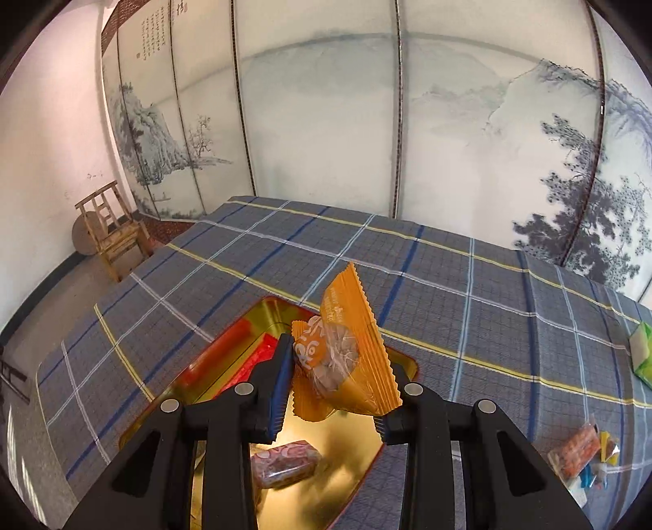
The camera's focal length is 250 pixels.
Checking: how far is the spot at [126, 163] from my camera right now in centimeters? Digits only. 122.2
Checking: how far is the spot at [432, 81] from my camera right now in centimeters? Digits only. 38.8
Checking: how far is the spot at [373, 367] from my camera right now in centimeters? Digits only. 8.0
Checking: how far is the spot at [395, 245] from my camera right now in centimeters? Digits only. 41.9
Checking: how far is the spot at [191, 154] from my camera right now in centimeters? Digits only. 96.3
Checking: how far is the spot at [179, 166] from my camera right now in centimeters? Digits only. 104.3
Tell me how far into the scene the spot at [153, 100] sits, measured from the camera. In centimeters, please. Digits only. 80.1
